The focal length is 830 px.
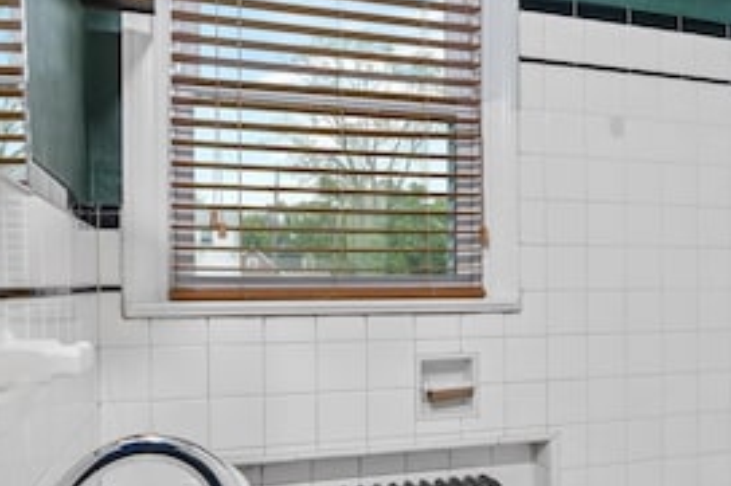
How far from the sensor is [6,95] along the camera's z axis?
99 cm

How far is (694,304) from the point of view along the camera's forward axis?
2.17m

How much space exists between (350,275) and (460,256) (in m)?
0.28

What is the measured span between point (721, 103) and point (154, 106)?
4.87 feet

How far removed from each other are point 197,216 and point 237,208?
88mm

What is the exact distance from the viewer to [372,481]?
2.03m

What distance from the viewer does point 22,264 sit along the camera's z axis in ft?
3.54

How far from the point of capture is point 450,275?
210 cm

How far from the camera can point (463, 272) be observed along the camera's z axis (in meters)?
2.10

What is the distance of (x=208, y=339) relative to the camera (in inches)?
76.4

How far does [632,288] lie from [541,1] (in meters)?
0.80

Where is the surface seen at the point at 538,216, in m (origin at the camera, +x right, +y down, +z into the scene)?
(0.45, -0.07, 2.09)

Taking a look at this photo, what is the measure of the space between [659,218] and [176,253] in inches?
48.3

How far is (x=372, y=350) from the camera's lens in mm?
2002

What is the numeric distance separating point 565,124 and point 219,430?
3.69ft

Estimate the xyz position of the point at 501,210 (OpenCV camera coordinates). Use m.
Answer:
(0.35, -0.08, 2.08)

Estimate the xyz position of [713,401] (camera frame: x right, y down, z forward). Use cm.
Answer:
(98, 45, 218)

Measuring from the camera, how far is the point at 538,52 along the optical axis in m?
2.11
